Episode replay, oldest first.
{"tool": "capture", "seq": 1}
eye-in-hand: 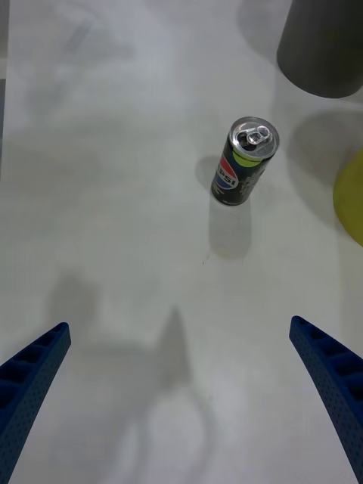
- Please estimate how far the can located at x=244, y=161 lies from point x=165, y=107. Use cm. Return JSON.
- {"answer_cm": 19.3}
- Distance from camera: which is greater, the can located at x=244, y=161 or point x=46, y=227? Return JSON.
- {"answer": "point x=46, y=227"}
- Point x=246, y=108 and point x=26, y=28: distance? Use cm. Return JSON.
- {"answer_cm": 36.0}
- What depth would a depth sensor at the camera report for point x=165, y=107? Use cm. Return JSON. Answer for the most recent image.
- {"answer_cm": 42.6}
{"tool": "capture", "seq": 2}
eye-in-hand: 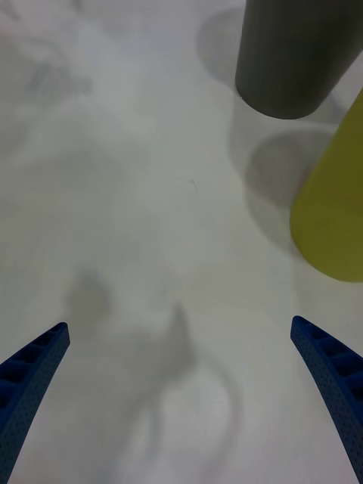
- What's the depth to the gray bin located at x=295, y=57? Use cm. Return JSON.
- {"answer_cm": 37.7}
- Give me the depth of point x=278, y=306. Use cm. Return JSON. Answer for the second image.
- {"answer_cm": 37.0}
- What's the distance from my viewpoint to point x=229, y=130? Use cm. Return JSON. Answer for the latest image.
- {"answer_cm": 46.1}
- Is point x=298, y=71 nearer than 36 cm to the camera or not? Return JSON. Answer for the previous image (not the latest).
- {"answer": false}
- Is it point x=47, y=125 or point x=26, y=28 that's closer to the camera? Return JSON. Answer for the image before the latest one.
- {"answer": "point x=47, y=125"}
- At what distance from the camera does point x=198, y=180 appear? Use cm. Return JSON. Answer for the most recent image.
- {"answer_cm": 42.6}
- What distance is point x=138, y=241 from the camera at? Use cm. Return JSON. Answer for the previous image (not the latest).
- {"answer_cm": 34.9}
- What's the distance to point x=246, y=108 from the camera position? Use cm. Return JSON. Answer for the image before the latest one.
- {"answer_cm": 44.3}
